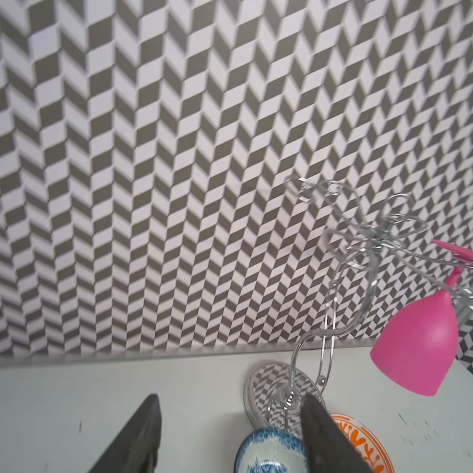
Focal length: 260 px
[request] To line the hand up with the orange-patterned bowl @ (x=358, y=434), how far left or right, and how far up or down?
[A] left by 20.7 cm, down by 32.0 cm
[B] left by 20.7 cm, up by 32.0 cm
[C] right by 20.7 cm, down by 32.0 cm
[D] right by 20.7 cm, up by 32.0 cm
[reply] C
[request] Where do I need to move, side to side and up and down, to be pointing at the blue-patterned ceramic bowl @ (x=271, y=452)?
[A] left by 7.1 cm, down by 31.1 cm
[B] right by 7.1 cm, up by 31.1 cm
[C] left by 7.1 cm, up by 31.1 cm
[D] right by 7.1 cm, down by 31.1 cm
[reply] D
[request] How far does the TCP still need to travel forward to reach the level of the blue-patterned ceramic bowl @ (x=271, y=452)?
[A] 8.4 cm
[B] 2.6 cm
[C] 4.7 cm
[D] 15.2 cm
[reply] D
[request] What is the depth gap between the gripper fingertips and the orange-patterned bowl @ (x=358, y=434), along the approach direction only?
[A] 8.4 cm
[B] 12.3 cm
[C] 5.7 cm
[D] 18.0 cm
[reply] D
